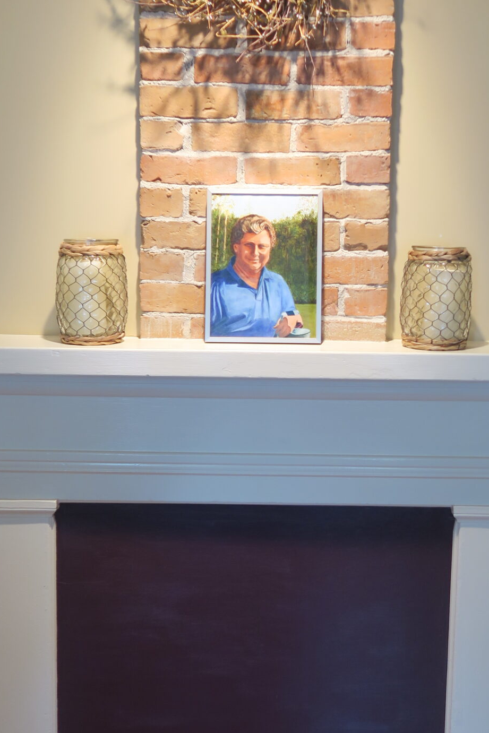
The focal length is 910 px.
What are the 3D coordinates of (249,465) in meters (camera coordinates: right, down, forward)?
(0.01, 0.21, 1.98)

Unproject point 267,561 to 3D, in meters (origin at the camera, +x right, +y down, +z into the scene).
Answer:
(0.05, 0.43, 2.04)

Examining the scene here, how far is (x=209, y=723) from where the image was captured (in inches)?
82.3

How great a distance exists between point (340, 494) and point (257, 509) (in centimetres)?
18

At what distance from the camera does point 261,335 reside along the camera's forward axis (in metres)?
1.93

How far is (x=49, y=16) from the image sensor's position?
1953mm

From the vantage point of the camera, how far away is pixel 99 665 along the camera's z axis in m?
2.09

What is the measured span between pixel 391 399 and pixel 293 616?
0.53m

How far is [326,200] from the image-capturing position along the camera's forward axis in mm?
1924

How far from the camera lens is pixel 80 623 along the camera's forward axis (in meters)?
2.07

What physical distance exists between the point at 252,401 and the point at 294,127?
1.93 feet

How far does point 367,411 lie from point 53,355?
66cm

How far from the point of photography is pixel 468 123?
1.95 metres

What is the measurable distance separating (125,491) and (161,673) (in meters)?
0.42

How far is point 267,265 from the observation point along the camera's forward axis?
6.32ft

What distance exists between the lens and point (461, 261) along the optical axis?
1859 mm

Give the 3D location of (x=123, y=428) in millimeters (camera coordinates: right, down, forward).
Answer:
(-257, 132, 1987)

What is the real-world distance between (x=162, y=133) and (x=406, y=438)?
833 mm
